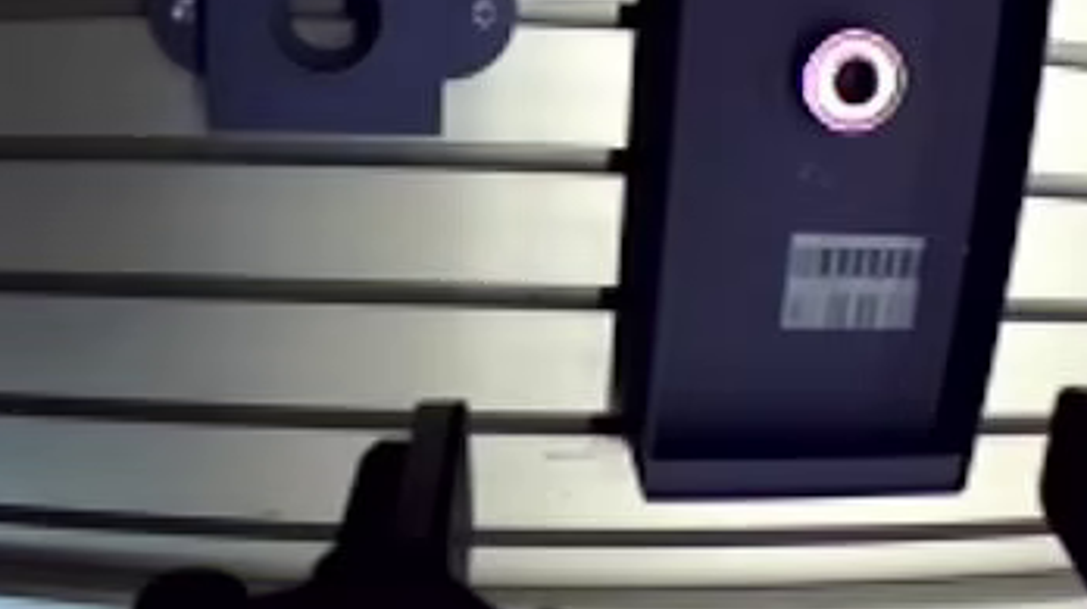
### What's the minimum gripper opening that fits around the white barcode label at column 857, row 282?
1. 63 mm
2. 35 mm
2

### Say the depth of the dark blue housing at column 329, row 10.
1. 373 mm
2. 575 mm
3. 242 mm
1

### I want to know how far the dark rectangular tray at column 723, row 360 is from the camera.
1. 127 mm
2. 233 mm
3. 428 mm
3

